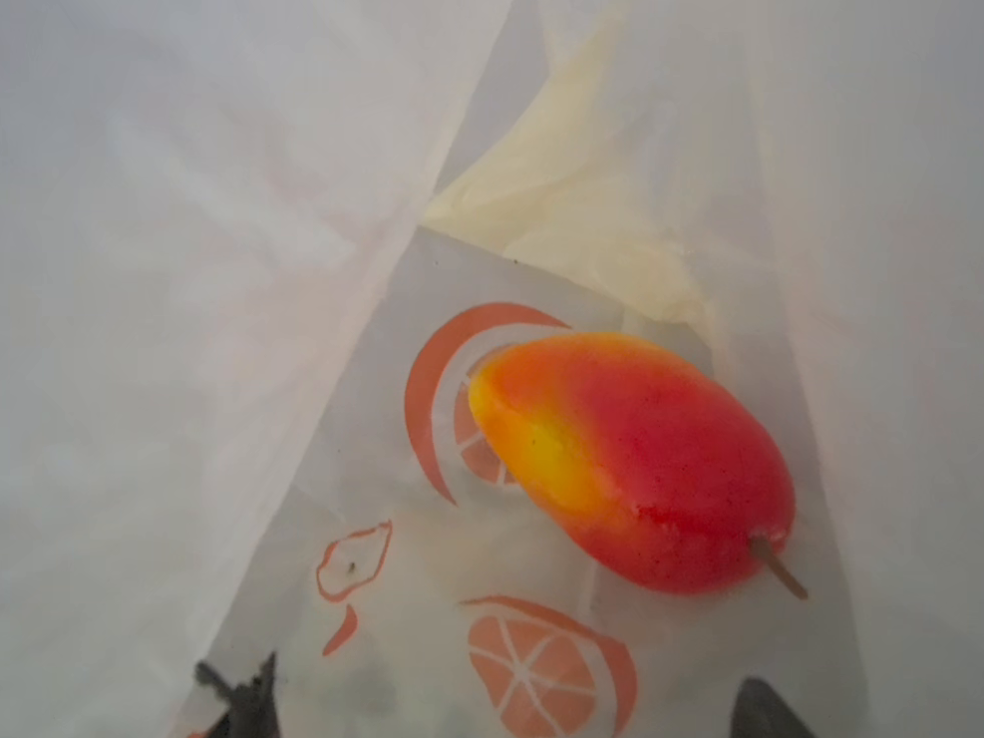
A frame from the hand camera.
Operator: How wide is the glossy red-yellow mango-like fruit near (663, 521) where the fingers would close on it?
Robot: 5.5 cm
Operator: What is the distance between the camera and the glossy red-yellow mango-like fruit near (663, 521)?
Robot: Roughly 16.5 cm from the viewpoint.
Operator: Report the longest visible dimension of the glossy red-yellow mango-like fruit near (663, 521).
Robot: About 8.3 cm.
